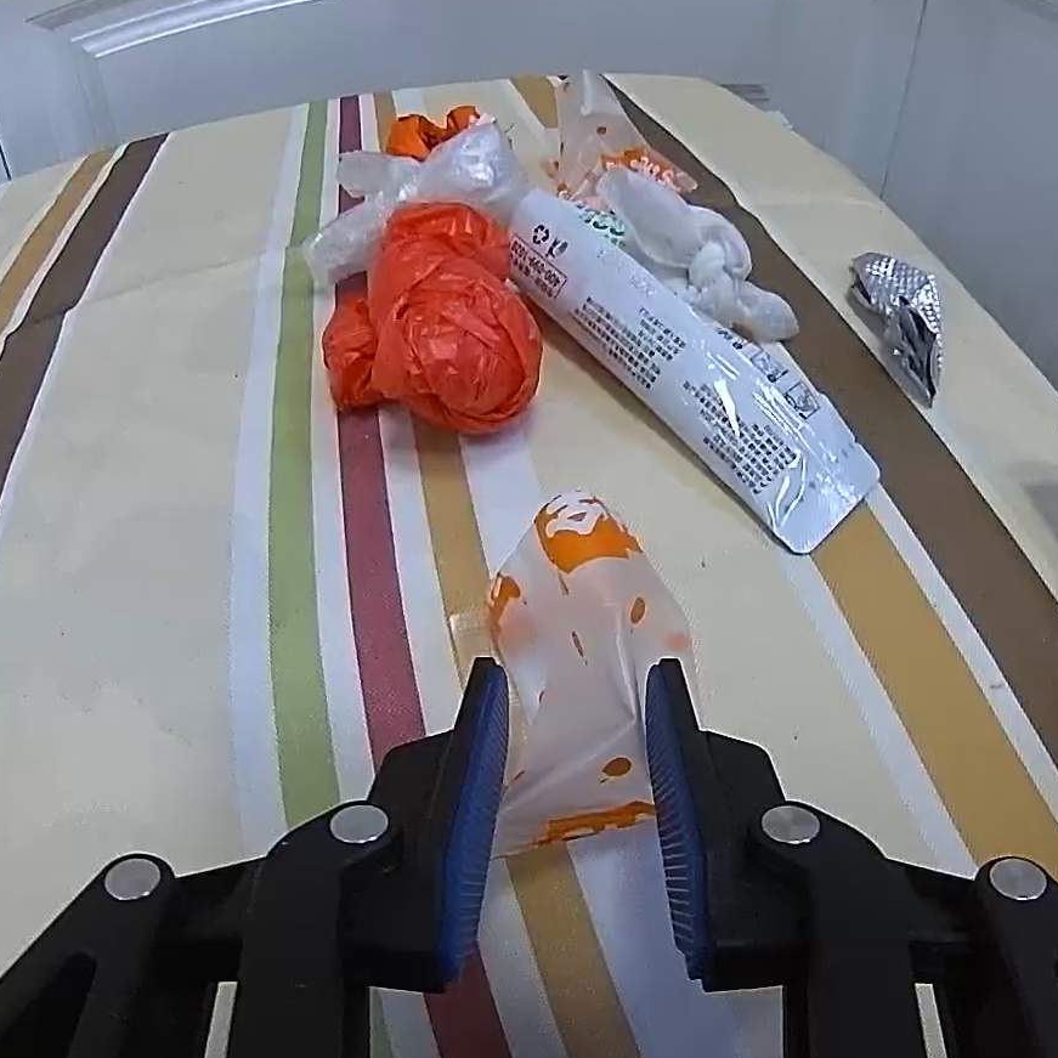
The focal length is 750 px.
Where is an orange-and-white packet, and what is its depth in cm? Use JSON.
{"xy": [580, 611], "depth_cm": 12.7}
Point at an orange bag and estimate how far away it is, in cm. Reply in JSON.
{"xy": [439, 337], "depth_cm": 17.1}
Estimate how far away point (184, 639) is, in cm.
15.8
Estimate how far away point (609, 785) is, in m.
0.120
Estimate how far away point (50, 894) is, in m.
0.113
